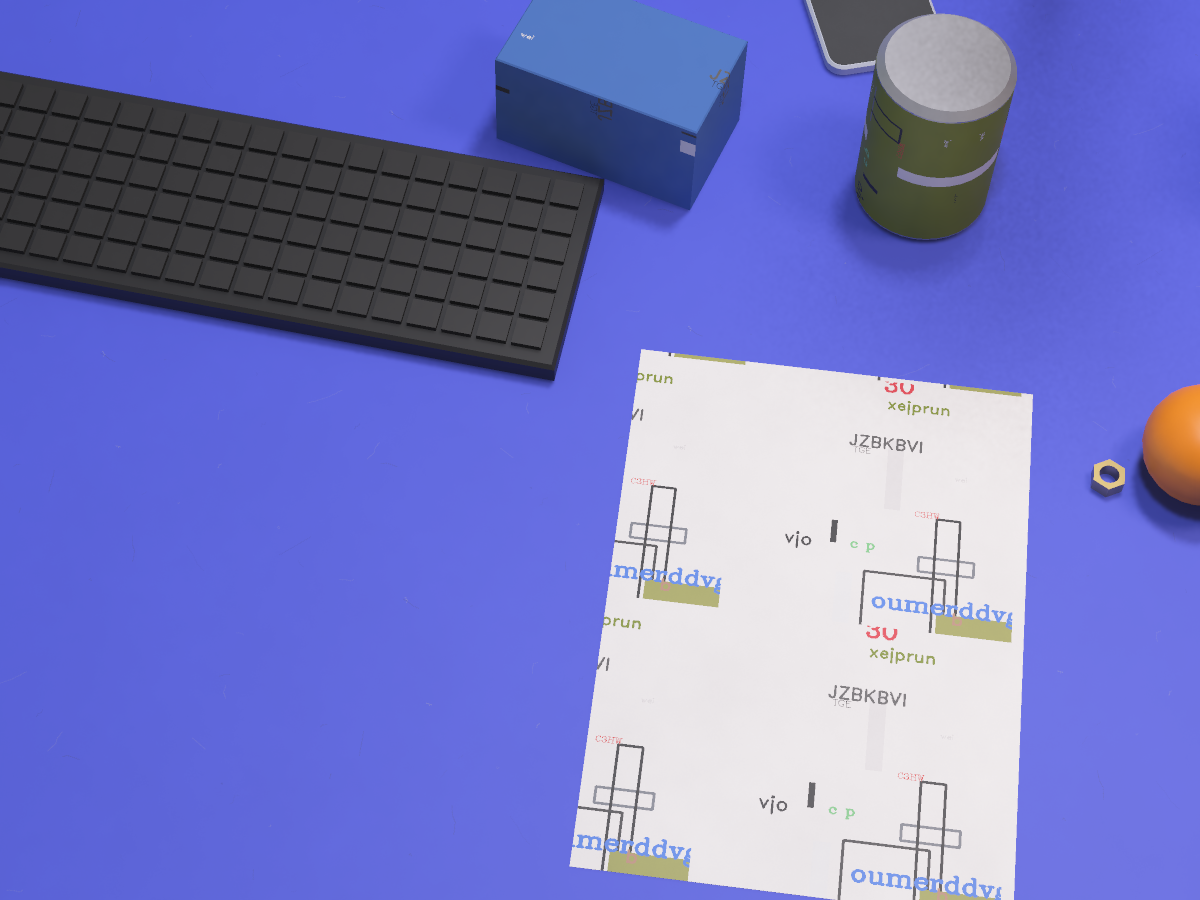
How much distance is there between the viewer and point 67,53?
1.412 m

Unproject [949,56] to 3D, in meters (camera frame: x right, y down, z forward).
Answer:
(0.183, -0.206, 1.282)

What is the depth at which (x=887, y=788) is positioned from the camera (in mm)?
1184

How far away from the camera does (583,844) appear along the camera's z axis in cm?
116.5

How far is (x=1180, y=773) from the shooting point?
1191 mm

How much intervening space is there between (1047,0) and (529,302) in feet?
1.257

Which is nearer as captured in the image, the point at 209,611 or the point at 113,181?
the point at 209,611

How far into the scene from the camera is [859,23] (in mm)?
1426

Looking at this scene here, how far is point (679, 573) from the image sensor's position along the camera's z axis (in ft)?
4.077

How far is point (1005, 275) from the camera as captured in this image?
134.4 cm

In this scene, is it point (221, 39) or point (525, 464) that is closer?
point (525, 464)

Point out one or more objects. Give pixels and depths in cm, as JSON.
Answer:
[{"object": "box", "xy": [621, 93], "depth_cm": 131.6}, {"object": "keyboard", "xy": [291, 225], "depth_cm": 133.4}]

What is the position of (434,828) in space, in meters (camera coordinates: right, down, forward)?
(-0.079, 0.181, 1.168)

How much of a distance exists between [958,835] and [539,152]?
0.457 metres

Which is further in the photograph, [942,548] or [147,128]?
[147,128]

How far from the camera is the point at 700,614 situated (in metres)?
1.231

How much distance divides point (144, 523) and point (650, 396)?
0.272m
